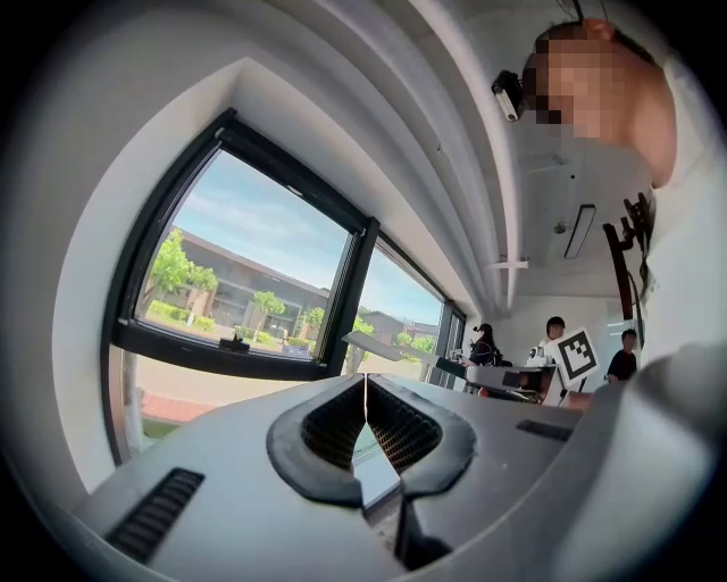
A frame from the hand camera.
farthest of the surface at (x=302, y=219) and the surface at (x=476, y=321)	surface at (x=476, y=321)
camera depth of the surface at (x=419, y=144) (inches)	26.9
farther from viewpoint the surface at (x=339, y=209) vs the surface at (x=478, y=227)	surface at (x=478, y=227)
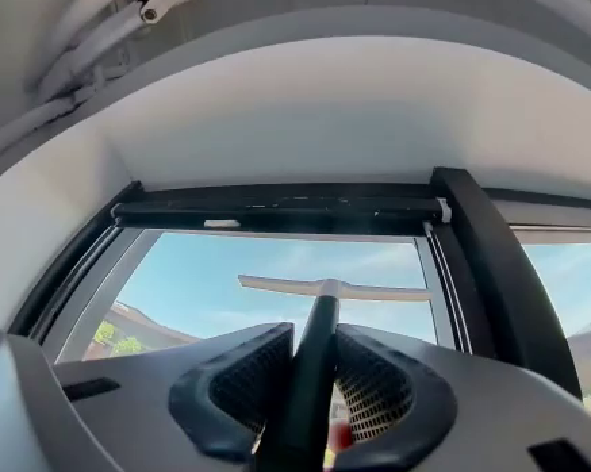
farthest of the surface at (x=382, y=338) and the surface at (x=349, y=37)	surface at (x=349, y=37)
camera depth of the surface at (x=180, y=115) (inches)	16.2
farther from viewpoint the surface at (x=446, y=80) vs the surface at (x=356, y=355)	surface at (x=446, y=80)
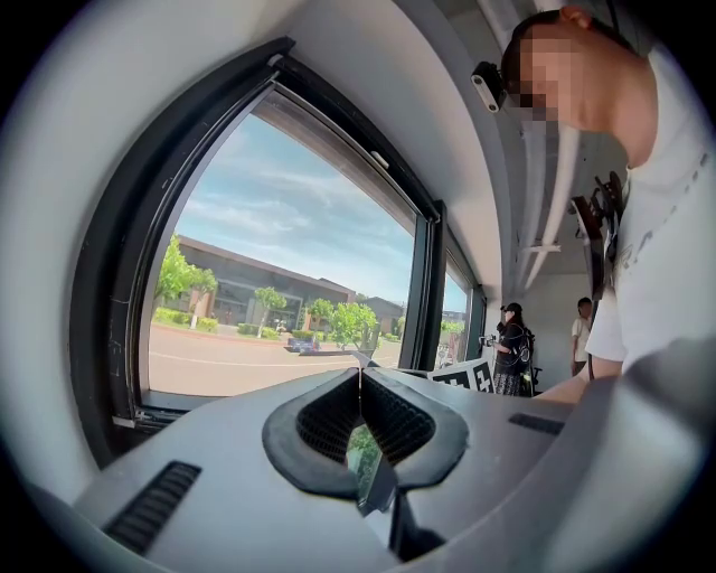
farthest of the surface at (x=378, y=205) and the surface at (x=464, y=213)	surface at (x=464, y=213)
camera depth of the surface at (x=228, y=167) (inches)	10.4
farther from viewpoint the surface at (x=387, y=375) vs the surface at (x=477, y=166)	surface at (x=477, y=166)
